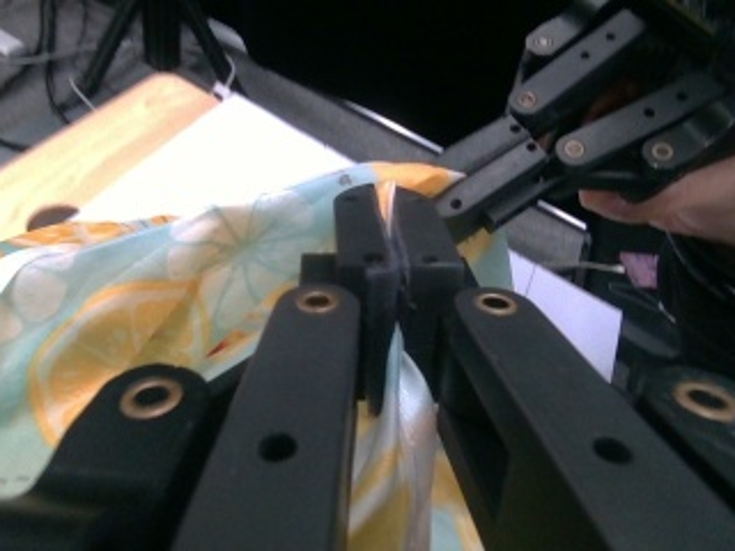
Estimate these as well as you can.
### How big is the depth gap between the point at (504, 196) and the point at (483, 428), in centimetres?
8.7 cm

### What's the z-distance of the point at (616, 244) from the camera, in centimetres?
100.8 cm

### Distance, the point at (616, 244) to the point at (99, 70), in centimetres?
132.6 cm

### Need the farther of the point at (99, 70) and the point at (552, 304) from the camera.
the point at (99, 70)

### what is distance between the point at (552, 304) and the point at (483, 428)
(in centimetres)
48.6 cm

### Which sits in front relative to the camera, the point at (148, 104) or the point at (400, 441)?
the point at (400, 441)

